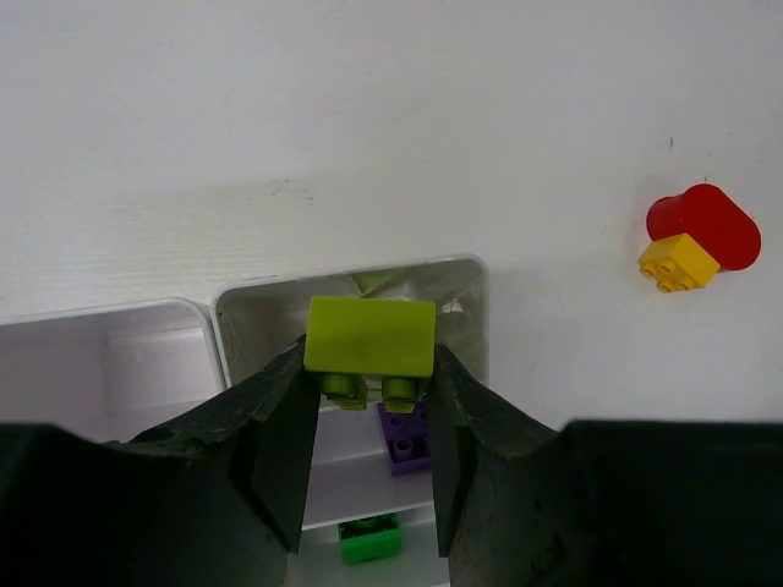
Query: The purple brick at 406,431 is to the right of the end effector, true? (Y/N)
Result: Y
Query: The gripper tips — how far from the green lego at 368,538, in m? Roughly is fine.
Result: 0.14 m
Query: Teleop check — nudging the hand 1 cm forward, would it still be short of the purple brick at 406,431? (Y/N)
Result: Y
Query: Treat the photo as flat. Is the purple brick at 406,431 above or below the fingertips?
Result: below
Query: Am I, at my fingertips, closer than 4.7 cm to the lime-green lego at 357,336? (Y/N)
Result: Y
